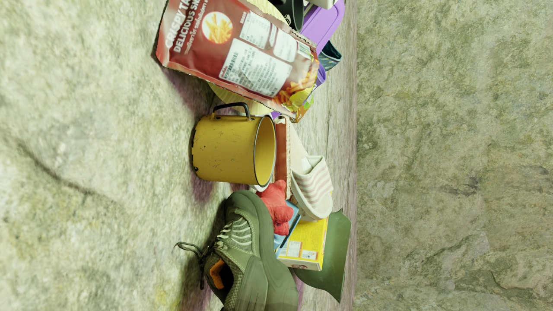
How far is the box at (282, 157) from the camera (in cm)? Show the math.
Opposite edges: (284, 116), (285, 198)
Real size across the line of sight ≈ 17.1 cm
Size in the image = √((285 - 284)² + (198 - 116)²) = 82 px
Focal length ≈ 400 px
Depth = focal length × real size / size in the image = 400 × 17.1 / 82 = 83.4 cm
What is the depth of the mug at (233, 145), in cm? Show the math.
Opposite edges: (190, 146), (276, 146)
Real size across the line of sight ≈ 12.1 cm
Size in the image = 276 - 190 = 86 px
Depth = focal length × real size / size in the image = 400 × 12.1 / 86 = 56.3 cm
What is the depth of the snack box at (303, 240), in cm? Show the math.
Opposite edges: (302, 220), (302, 269)
Real size across the line of sight ≈ 12.3 cm
Size in the image = 269 - 220 = 49 px
Depth = focal length × real size / size in the image = 400 × 12.3 / 49 = 100.4 cm
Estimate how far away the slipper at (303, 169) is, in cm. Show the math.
Opposite edges: (282, 117), (316, 220)
Real size across the line of sight ≈ 25.2 cm
Size in the image = √((316 - 282)² + (220 - 117)²) = 108 px
Depth = focal length × real size / size in the image = 400 × 25.2 / 108 = 93.3 cm
